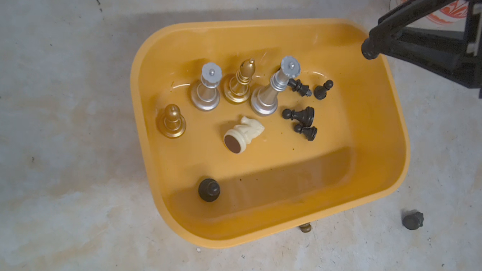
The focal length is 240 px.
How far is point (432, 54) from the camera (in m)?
0.16
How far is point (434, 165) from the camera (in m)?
0.33
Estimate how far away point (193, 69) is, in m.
0.23
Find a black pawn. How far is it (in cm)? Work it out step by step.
Location: (304, 116)
Edges: (282, 116), (313, 116)
Size in the image = 313 - 282 = 31 px
Physical size ≈ 3.3 cm
Distance from the camera = focal length · physical size / size in the image = 240 · 3.3 / 31 = 25.5 cm
